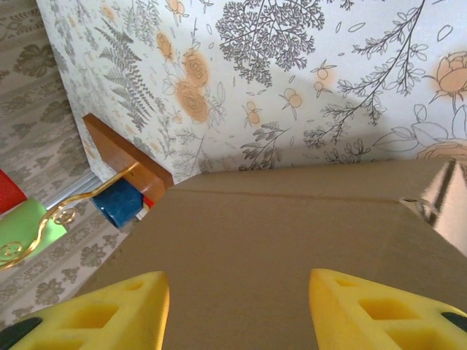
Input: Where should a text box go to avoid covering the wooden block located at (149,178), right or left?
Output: Right.
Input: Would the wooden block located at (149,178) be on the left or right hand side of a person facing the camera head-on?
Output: Right.
